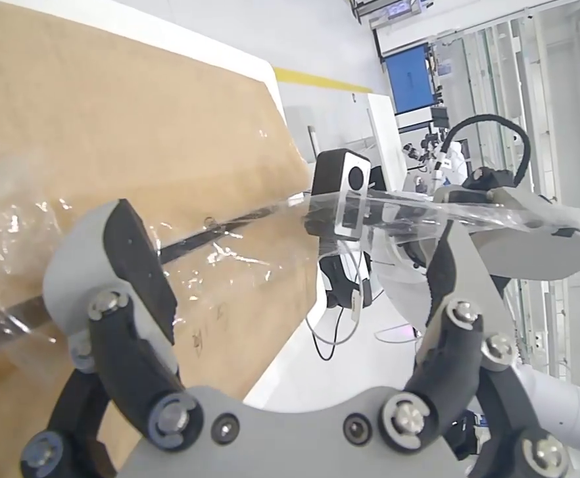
[request] What is the depth value of pixel (552,16)?
[reply] 601 cm
[request] Depth reading at pixel (277,175)?
[reply] 26 cm
[request] Does pixel (10,171) lie beyond 7.3 cm of the camera? Answer yes or no.
[reply] yes
[request] Give the depth of pixel (64,173) relative to the camera.
[reply] 12 cm
[request] In this picture, how far from the camera is pixel (82,196)?
[reply] 13 cm
[request] Looking at this photo, what's the depth of pixel (314,346)?
[reply] 222 cm
[request] distance from camera to pixel (408,28)?
[reply] 592 cm
